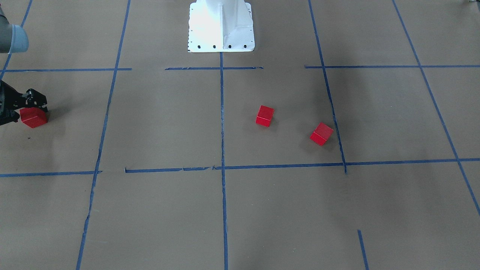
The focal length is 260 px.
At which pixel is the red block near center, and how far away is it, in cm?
(264, 116), 86.3 cm
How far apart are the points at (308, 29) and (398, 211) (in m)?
0.777
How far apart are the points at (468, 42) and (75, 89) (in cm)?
161.4
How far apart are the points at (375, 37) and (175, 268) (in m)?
1.159
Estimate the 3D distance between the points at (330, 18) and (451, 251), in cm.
95.8
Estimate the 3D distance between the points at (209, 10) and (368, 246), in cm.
94.2
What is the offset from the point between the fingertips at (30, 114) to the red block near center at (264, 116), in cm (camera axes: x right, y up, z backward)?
75.3, -0.2, -3.3
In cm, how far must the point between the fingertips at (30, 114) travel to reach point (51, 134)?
8.1
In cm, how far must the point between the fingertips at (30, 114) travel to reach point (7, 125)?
10.6
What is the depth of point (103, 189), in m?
0.788
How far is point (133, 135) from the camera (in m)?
0.869
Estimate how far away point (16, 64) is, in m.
0.962
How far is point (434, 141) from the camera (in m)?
0.912
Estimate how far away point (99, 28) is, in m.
1.058
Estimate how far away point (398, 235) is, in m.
0.776
